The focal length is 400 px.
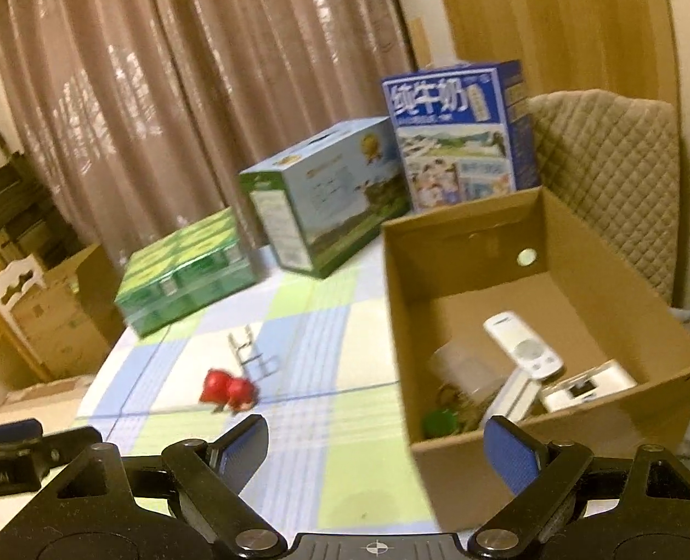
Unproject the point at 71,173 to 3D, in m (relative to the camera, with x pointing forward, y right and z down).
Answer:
(1.654, -1.349, -0.556)

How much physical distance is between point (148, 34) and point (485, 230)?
160.5 cm

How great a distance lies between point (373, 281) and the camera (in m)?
0.642

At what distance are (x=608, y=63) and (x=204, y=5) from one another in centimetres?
137.7

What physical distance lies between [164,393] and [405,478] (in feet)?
1.301

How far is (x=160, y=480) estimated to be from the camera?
78mm

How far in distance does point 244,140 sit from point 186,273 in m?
1.002

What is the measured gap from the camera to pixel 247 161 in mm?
1599

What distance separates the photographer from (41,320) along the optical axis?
118.0 cm

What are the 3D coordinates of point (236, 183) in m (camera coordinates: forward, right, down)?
(1.593, -0.437, -0.394)

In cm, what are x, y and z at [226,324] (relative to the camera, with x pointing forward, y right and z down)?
(66.9, -19.9, 7.1)

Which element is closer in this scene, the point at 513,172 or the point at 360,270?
the point at 513,172

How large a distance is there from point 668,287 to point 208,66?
1.661 metres

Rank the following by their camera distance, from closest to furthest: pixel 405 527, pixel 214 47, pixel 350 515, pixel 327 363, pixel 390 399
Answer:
pixel 405 527
pixel 350 515
pixel 390 399
pixel 327 363
pixel 214 47

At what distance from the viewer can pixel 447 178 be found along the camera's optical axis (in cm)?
68.2

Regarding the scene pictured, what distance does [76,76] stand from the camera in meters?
1.385

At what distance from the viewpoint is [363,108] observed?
1453 mm

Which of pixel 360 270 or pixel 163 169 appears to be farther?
pixel 163 169

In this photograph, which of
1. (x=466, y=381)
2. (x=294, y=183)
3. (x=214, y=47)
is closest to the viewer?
(x=466, y=381)

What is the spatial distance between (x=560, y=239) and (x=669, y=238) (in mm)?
493

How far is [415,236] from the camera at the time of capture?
50.2 centimetres

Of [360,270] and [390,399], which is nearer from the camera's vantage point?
[390,399]

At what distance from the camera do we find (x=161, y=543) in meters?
0.047
